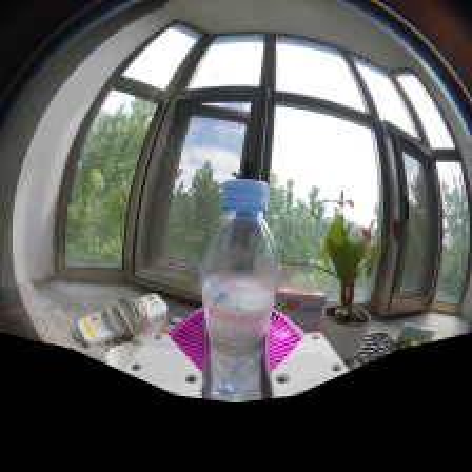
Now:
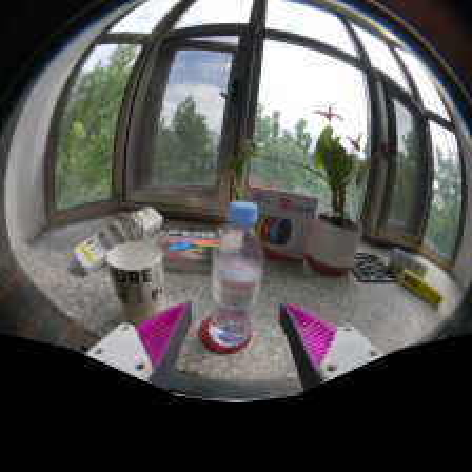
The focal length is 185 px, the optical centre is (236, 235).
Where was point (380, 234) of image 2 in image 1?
[390, 309]
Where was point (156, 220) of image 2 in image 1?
[161, 308]
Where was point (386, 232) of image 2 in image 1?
[397, 305]
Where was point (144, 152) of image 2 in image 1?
[155, 230]
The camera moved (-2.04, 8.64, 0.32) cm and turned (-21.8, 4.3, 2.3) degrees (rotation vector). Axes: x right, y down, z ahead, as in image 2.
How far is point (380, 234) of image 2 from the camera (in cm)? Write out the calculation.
In image 1: (390, 309)
Lens distortion: too large to triangulate
Estimated depth: about 76.2 cm
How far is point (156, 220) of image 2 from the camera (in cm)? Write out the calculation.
In image 1: (161, 308)
Lens distortion: too large to triangulate
Estimated depth: about 54.6 cm
